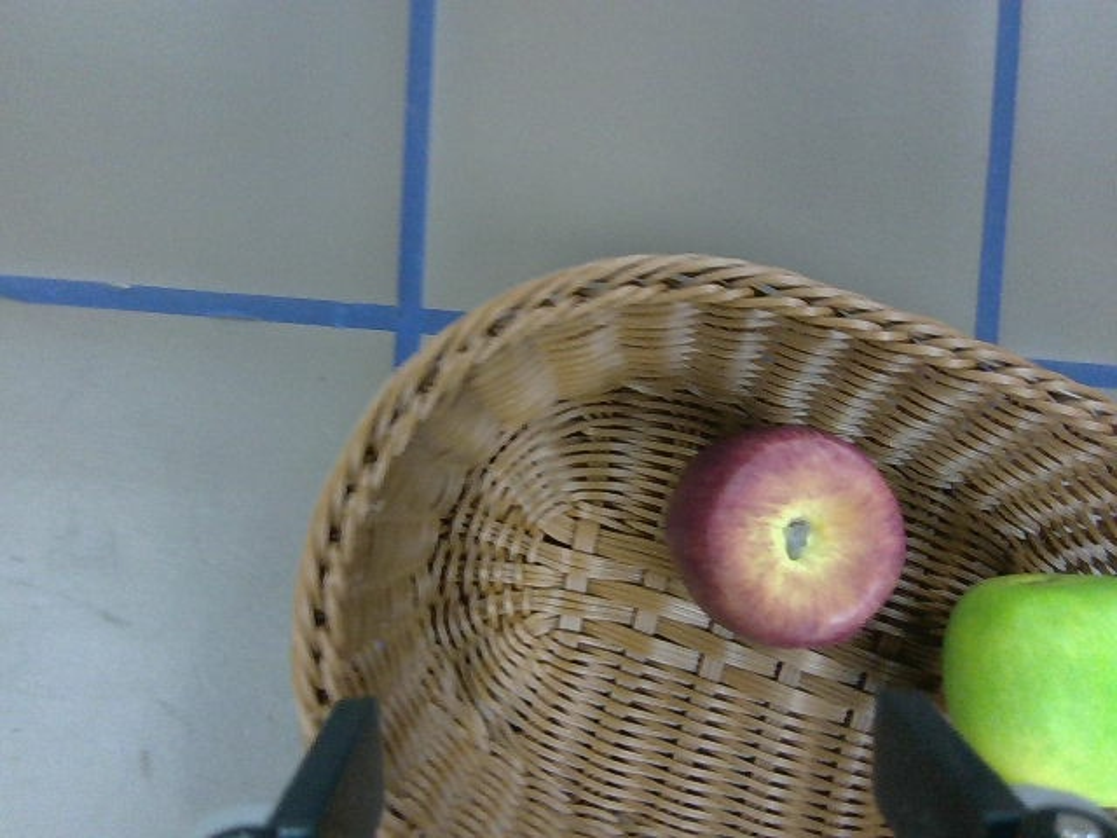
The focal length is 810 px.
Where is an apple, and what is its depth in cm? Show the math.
Position in the image: (786, 519)
Endpoints: (665, 536), (904, 536)
Apparent size = 904 - 665 = 239 px
Real size ≈ 7.6 cm
Distance = focal length × real size / apparent size = 810 × 7.6 / 239 = 25.8 cm
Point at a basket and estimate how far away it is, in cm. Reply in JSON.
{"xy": [491, 585], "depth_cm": 30.5}
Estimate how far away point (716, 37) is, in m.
0.319
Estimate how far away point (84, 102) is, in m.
0.303
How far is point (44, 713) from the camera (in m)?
0.310
